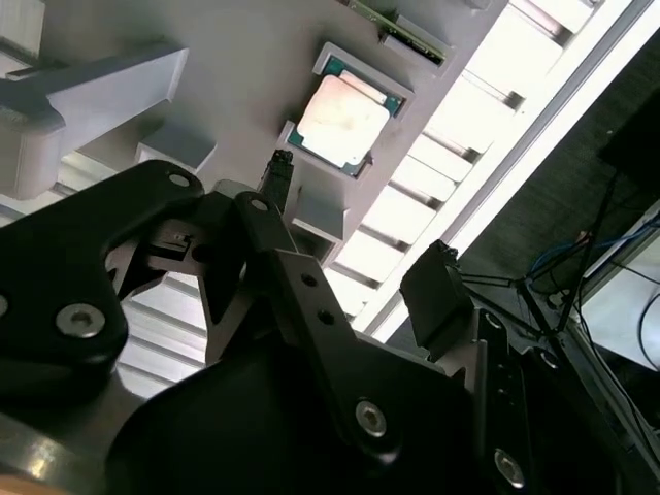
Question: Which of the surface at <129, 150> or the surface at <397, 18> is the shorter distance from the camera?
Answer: That would be the surface at <397, 18>.

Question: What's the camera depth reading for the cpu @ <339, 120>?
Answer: Roughly 232 mm.

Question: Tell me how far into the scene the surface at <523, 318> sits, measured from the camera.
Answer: I'd say 1249 mm.

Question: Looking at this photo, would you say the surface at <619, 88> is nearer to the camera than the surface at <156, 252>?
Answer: no

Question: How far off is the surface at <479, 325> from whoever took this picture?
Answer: It's about 111 mm away.

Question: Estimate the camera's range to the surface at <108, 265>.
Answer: Depth: 77 mm.

